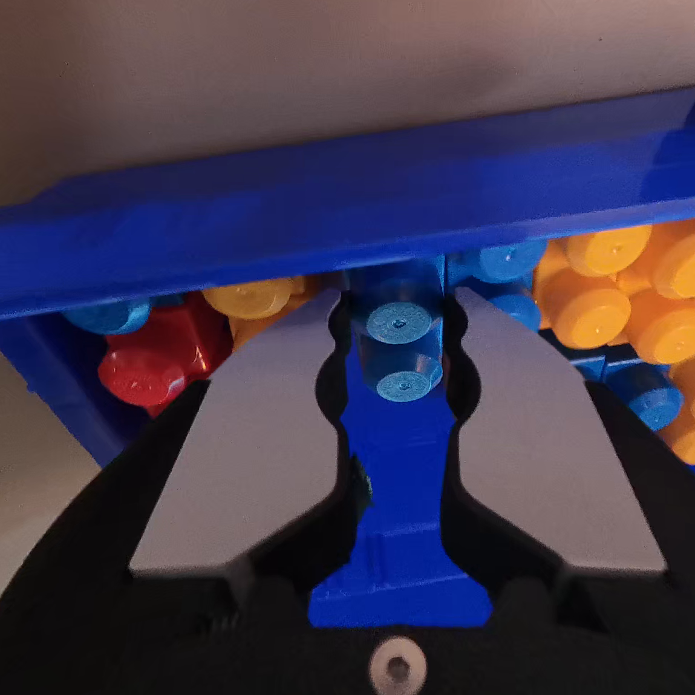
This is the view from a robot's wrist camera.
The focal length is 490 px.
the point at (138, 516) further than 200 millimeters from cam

no

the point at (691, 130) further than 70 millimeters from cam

yes

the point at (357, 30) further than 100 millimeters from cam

yes

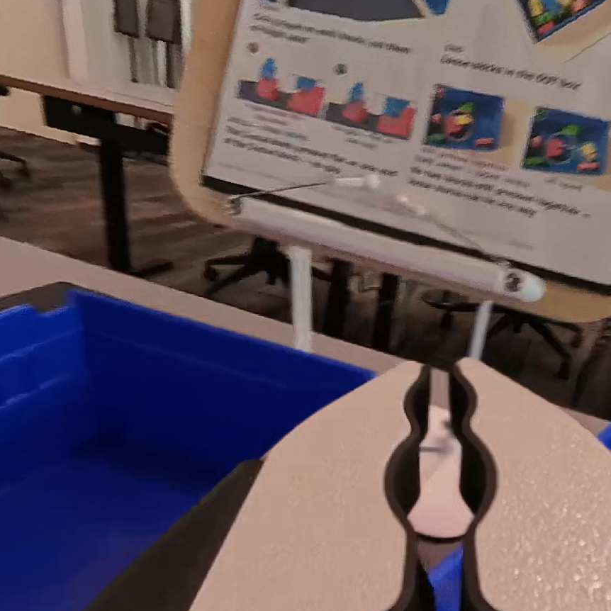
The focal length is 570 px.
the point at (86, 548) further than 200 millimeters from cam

yes

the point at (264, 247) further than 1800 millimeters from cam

yes

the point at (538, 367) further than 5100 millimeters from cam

no

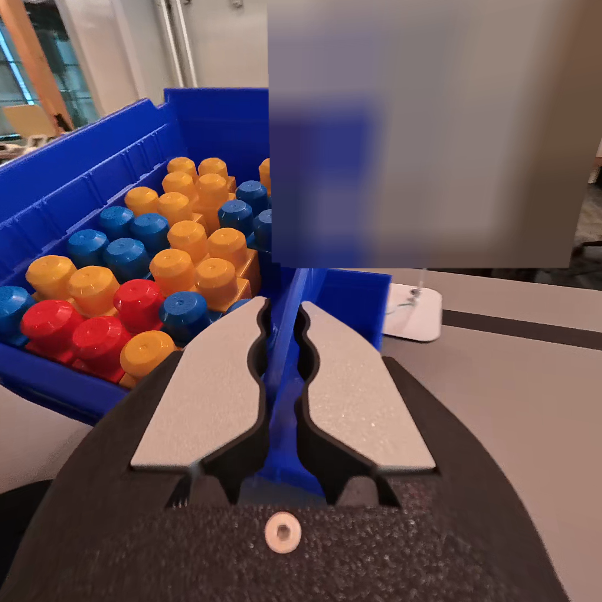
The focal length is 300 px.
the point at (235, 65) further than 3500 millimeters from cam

yes

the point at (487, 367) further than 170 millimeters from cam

yes

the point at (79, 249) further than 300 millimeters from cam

no

